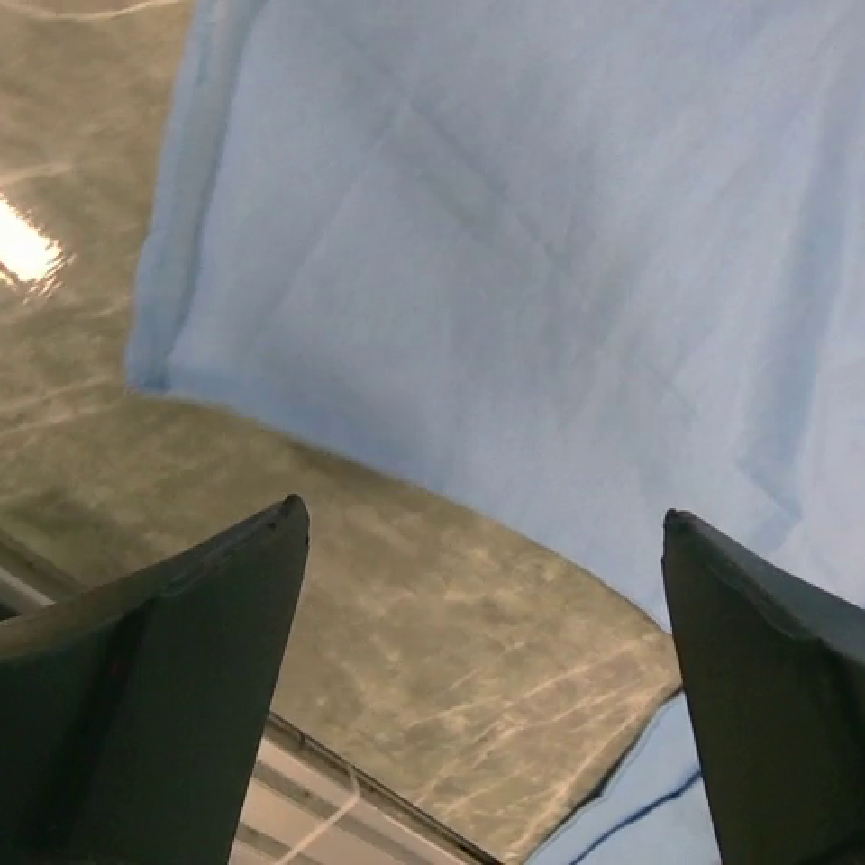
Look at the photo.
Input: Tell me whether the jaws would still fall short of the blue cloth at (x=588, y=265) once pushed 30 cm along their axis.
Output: no
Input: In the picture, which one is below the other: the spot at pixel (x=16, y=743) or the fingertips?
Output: the spot at pixel (x=16, y=743)
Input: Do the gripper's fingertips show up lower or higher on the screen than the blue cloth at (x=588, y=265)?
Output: lower
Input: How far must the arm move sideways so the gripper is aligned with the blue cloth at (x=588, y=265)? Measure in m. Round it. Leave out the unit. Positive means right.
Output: 0.04
